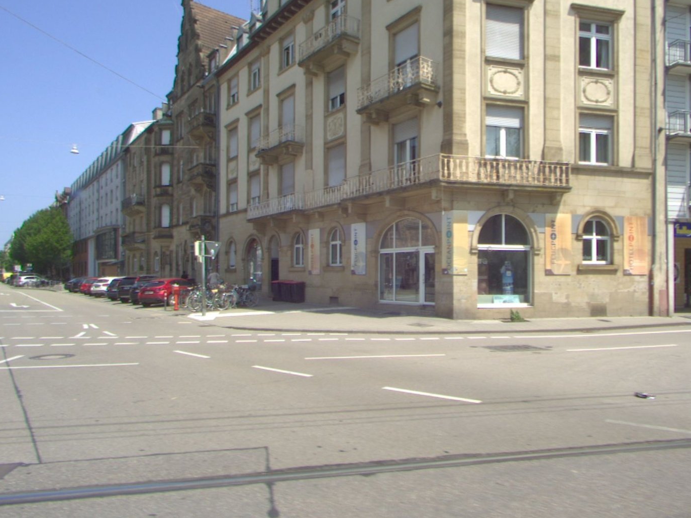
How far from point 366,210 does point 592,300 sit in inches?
389

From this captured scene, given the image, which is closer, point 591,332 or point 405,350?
point 405,350

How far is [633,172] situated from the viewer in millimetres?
18736

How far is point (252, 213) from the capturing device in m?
30.2

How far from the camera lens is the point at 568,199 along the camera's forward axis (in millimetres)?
18240

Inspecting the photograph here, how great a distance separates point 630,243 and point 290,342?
14188mm

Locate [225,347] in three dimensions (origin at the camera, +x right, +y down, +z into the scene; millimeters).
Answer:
(-2687, 1923, 11425)

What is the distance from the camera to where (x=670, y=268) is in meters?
19.1

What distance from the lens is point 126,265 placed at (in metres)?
61.6

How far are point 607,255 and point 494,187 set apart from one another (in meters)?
5.75

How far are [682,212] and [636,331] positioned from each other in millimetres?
7551

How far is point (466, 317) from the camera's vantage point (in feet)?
57.2

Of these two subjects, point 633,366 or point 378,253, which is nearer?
point 633,366

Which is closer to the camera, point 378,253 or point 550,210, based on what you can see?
point 550,210

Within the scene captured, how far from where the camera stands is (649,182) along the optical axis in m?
18.8

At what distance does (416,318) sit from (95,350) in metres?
10.1

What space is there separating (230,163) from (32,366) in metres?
27.5

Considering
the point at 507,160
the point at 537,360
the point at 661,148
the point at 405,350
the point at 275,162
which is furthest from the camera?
the point at 275,162

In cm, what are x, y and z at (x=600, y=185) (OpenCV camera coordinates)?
(986, -277, 1848)

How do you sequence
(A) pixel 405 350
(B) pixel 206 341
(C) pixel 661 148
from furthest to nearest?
(C) pixel 661 148, (B) pixel 206 341, (A) pixel 405 350

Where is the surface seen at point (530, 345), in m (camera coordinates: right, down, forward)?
(4.51, 2.04, 11.78)

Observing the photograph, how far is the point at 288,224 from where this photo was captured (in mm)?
27886

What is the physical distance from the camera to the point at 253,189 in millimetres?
32393
